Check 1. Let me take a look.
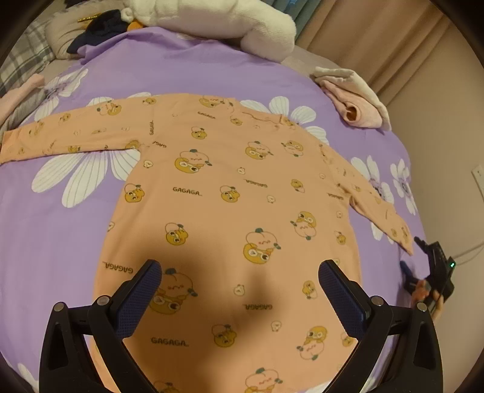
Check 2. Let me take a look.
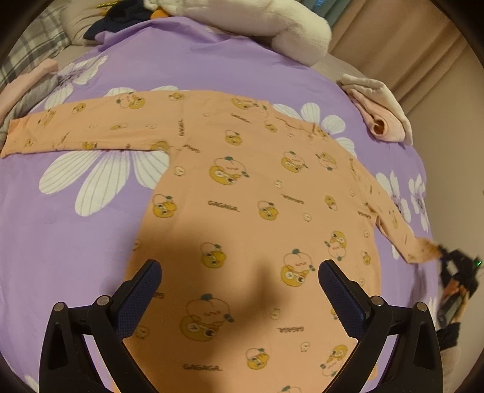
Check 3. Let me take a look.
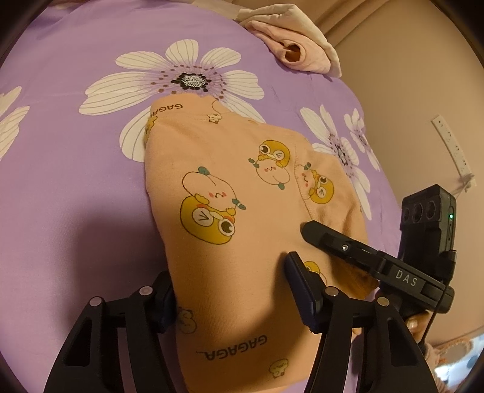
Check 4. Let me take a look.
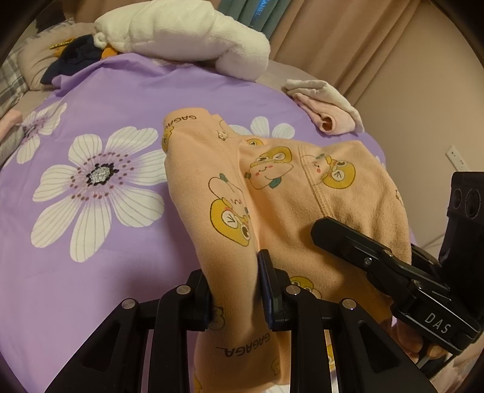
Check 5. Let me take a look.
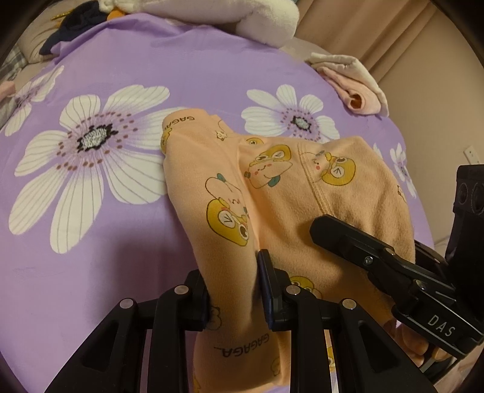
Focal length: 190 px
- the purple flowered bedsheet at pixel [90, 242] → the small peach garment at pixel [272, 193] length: 15.2 cm
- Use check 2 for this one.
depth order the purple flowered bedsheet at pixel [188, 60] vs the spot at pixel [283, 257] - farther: The purple flowered bedsheet at pixel [188, 60]
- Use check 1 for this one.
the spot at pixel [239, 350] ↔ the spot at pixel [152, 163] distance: 23.5 cm
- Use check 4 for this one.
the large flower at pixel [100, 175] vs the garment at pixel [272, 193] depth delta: 8.2 cm
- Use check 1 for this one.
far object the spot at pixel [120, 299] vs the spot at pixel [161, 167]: The spot at pixel [161, 167]
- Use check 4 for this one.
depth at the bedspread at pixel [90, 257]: 15.5 cm
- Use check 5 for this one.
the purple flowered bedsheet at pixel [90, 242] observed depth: 11.5 cm
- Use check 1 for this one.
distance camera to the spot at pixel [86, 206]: 16.1 cm
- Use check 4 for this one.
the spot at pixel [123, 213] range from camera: 20.2 cm
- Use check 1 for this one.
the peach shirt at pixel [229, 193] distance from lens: 23.5 cm
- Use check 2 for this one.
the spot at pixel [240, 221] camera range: 19.8 cm
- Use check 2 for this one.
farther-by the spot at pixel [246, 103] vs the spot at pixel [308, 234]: 7.0 cm
